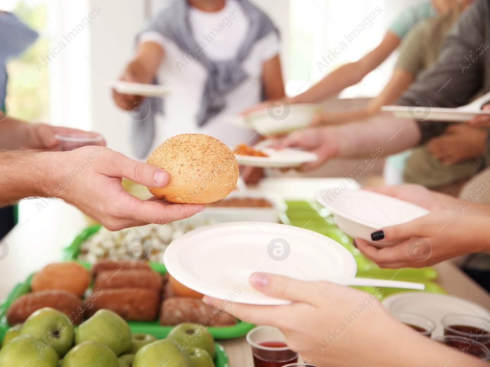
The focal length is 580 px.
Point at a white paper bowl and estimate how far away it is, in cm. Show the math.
Pixel: (367, 212)
Edge pixels: (318, 202), (426, 214)
Size in the image = sqrt((426 - 318)^2 + (214 - 202)^2) = 109 px
Physical size ≈ 15.3 cm
Depth = focal length * physical size / size in the image = 580 * 15.3 / 109 = 81.4 cm
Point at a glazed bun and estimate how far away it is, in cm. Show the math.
Pixel: (194, 169)
Edge pixels: (146, 162), (237, 174)
Size in the image = sqrt((237 - 146)^2 + (174 - 162)^2) = 92 px
Physical size ≈ 10.3 cm
Depth = focal length * physical size / size in the image = 580 * 10.3 / 92 = 64.9 cm
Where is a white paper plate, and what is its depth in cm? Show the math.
Pixel: (251, 254)
Edge pixels: (163, 261), (353, 256)
Size in the image = sqrt((353 - 163)^2 + (261 - 256)^2) = 190 px
Physical size ≈ 19.9 cm
Depth = focal length * physical size / size in the image = 580 * 19.9 / 190 = 60.7 cm
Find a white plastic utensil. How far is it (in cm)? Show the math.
Pixel: (340, 281)
Edge pixels: (225, 276), (425, 286)
Size in the image = sqrt((425 - 225)^2 + (286 - 276)^2) = 200 px
Physical size ≈ 18.6 cm
Depth = focal length * physical size / size in the image = 580 * 18.6 / 200 = 53.9 cm
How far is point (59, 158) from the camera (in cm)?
63.9
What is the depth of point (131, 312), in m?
0.81
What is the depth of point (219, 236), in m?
0.64
